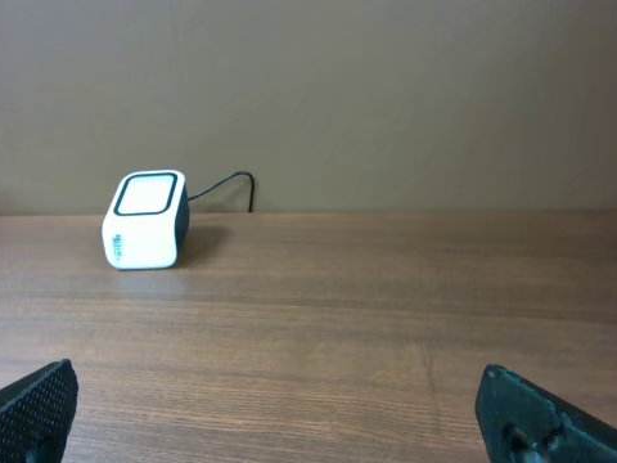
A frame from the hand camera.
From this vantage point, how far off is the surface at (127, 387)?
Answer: 32.7 cm.
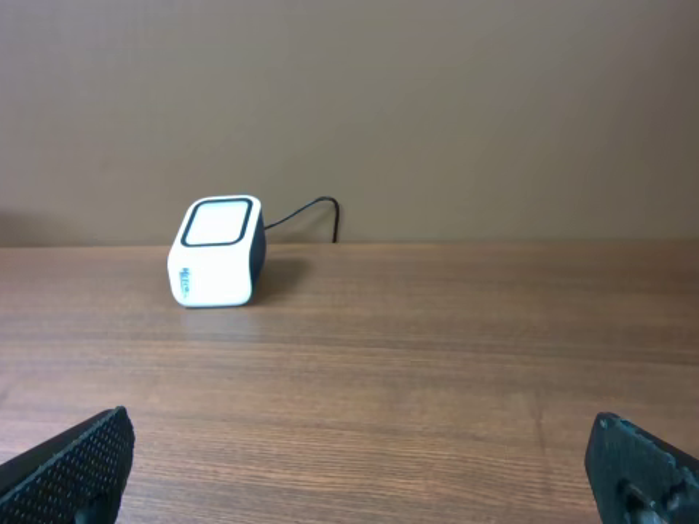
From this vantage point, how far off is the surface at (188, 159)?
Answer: 62.7 cm.
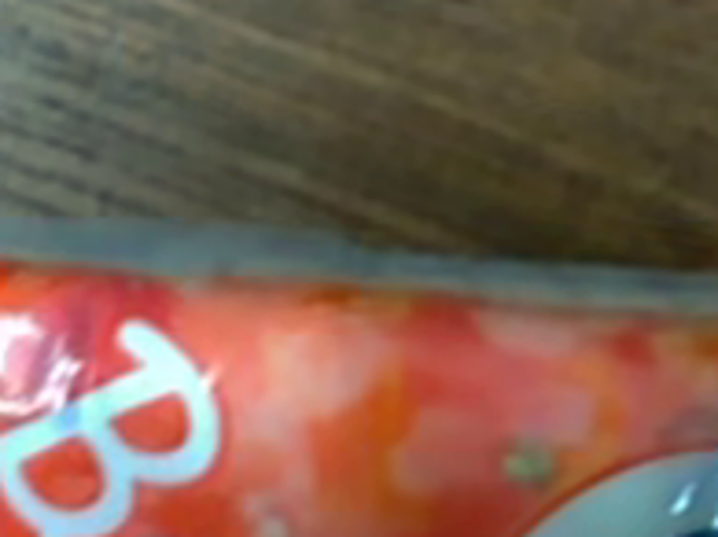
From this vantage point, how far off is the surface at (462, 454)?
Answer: 6.5 cm.
